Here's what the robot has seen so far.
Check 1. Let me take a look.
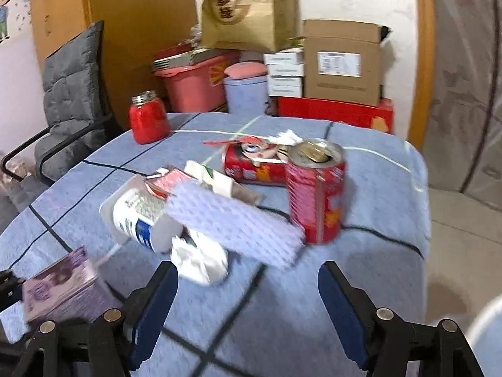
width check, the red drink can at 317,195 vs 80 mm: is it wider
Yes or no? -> no
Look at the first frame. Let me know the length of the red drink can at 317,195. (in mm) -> 94 mm
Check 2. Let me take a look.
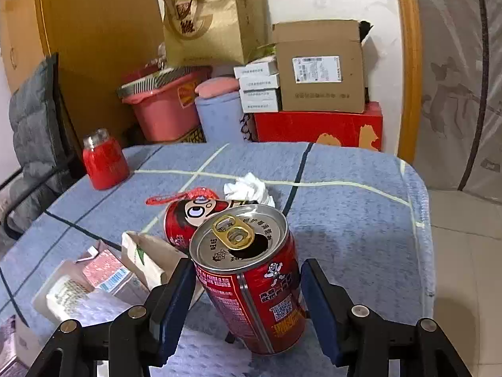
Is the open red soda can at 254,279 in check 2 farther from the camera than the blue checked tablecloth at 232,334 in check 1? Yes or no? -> no
